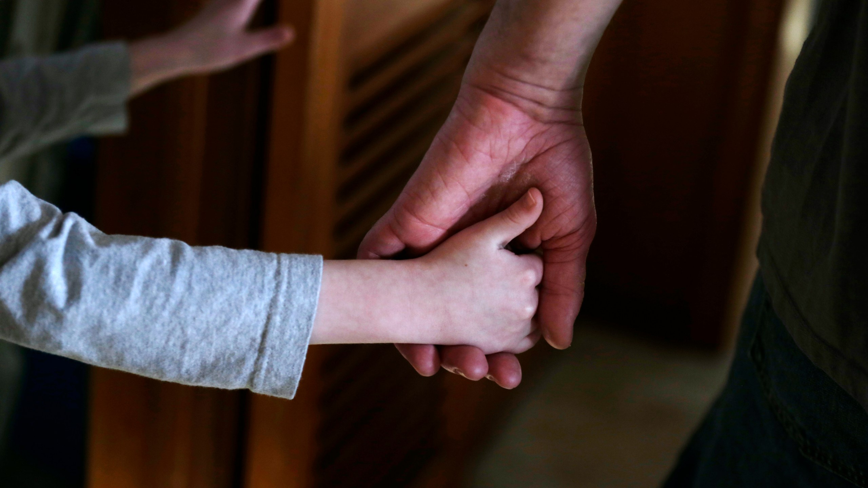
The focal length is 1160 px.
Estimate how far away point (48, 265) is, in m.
0.586
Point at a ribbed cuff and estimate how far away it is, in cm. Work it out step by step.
Position in the image: (288, 326)
Opposite edges: (273, 395), (304, 255)
Size in pixels = √((304 - 273)² + (395 - 255)²) = 143 px
True size ≈ 7.6 cm
Distance from the camera = focal length × true size / size in pixels = 1160 × 7.6 / 143 = 61.7 cm
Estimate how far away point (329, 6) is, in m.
0.884
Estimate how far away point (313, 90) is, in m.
0.901
